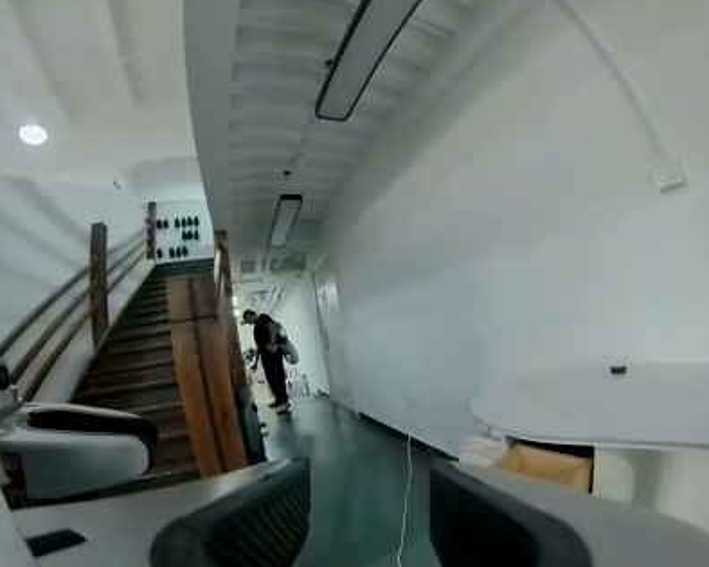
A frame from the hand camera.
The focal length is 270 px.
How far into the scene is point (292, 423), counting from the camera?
123.5 in
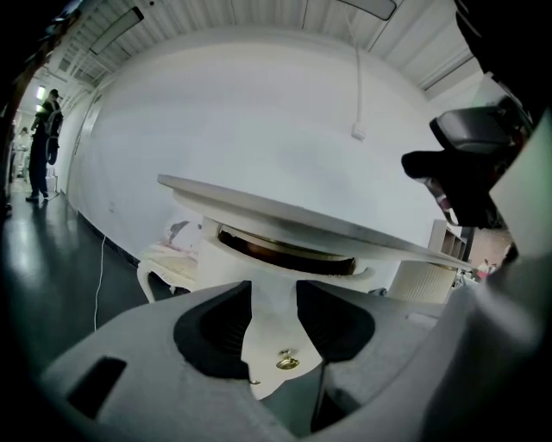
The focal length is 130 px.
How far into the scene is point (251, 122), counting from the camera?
25.4 in
